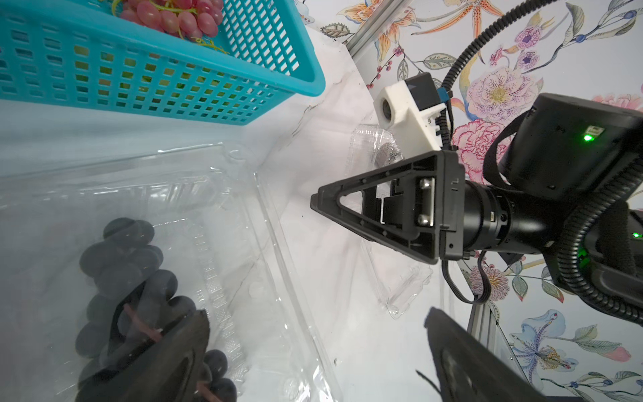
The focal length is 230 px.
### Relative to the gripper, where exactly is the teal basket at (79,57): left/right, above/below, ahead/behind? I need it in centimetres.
Left by 13.7cm, up by 9.6cm and forward by 8.6cm

